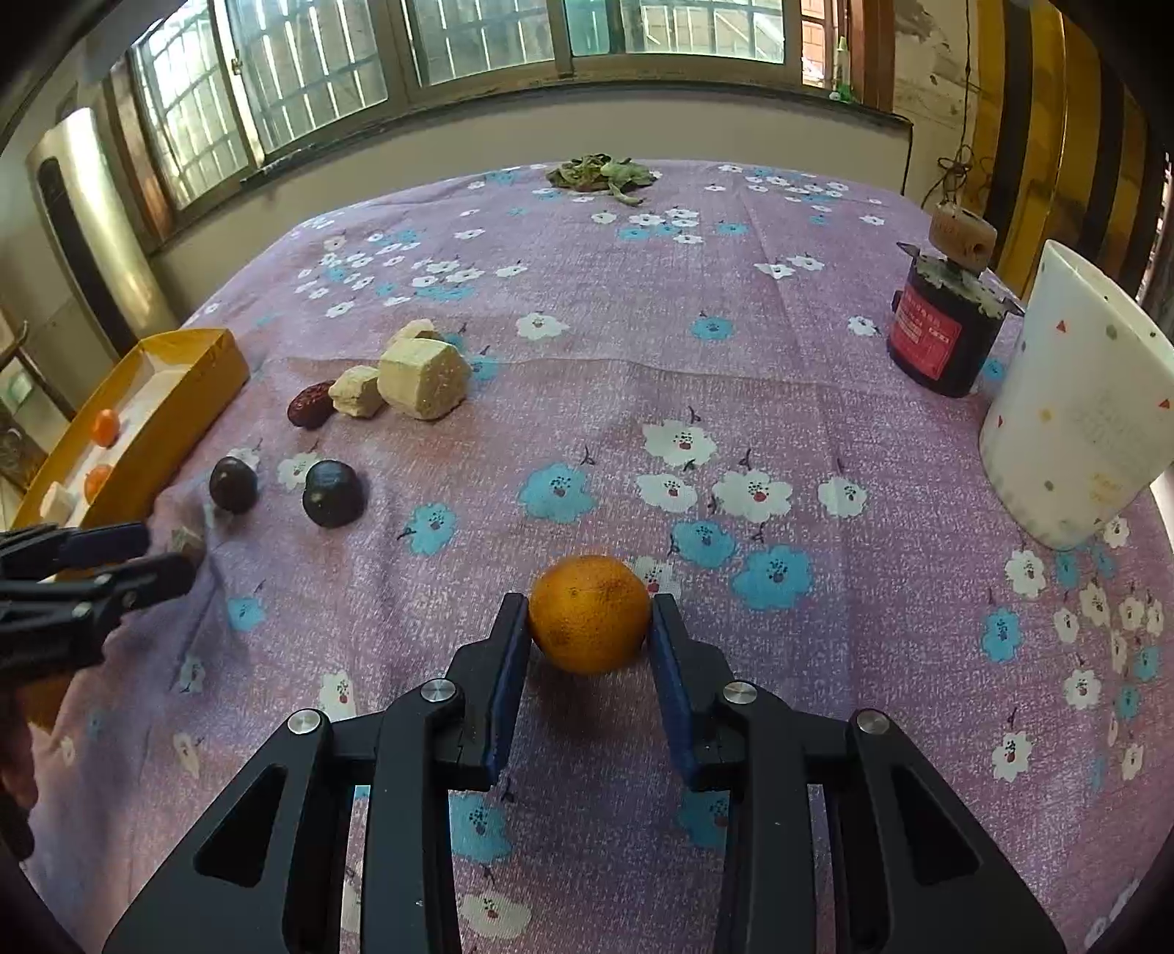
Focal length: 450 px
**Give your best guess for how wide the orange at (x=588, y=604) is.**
~0.030 metres

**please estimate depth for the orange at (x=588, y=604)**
~0.104 metres

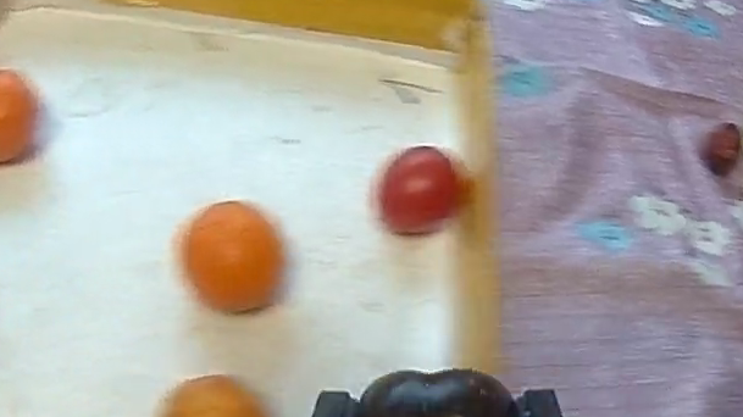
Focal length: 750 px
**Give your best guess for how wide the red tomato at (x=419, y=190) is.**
~0.032 metres

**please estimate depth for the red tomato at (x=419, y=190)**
~0.255 metres

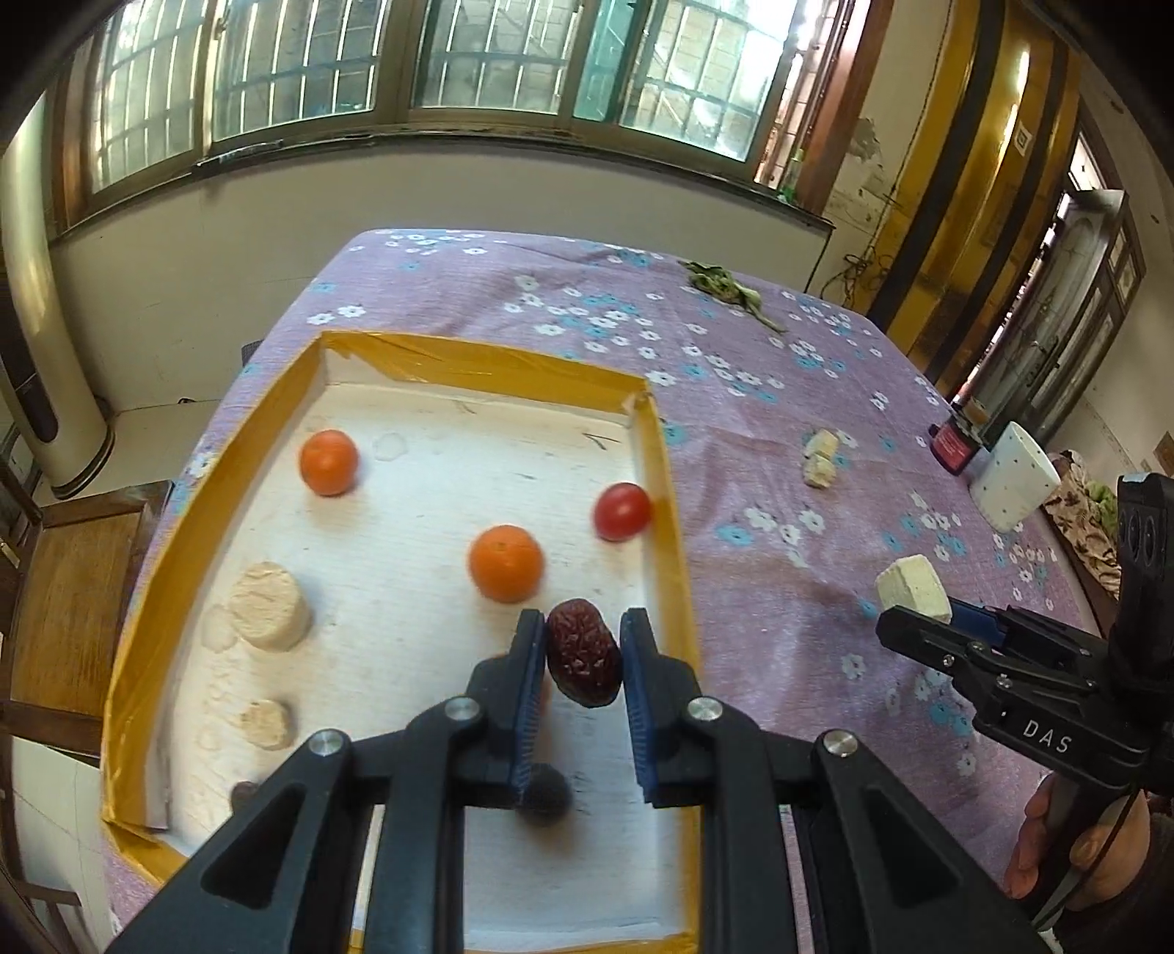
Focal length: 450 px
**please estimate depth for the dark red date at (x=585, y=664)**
~0.104 metres

